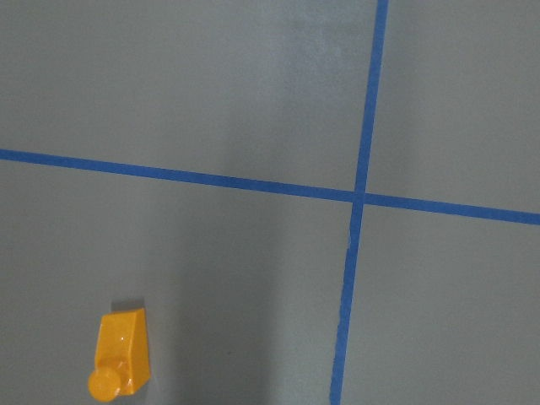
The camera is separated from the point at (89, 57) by 0.375 meters.
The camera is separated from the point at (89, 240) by 0.364 meters.
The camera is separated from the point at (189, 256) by 0.356 meters.
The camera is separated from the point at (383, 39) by 0.358 meters.
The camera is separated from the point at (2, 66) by 0.381 meters.
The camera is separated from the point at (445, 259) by 0.341 meters.
